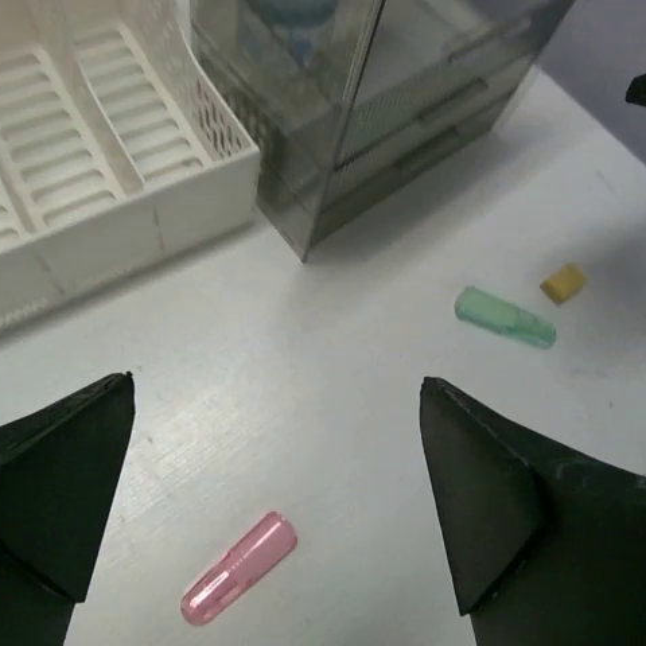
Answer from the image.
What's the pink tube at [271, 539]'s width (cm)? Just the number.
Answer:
2.6
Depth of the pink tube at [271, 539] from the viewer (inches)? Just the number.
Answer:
13.7
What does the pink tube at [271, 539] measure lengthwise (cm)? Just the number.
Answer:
8.6
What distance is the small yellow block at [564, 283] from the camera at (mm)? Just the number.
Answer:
449
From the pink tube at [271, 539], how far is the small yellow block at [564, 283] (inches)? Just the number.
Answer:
12.6
